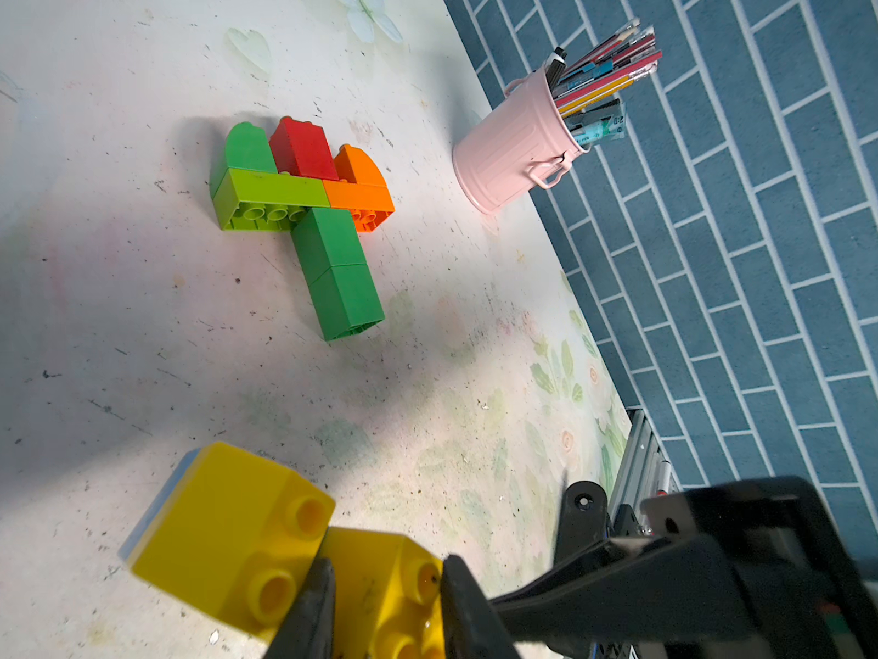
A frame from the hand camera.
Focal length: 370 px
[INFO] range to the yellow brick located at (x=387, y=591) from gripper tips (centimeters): 1.5
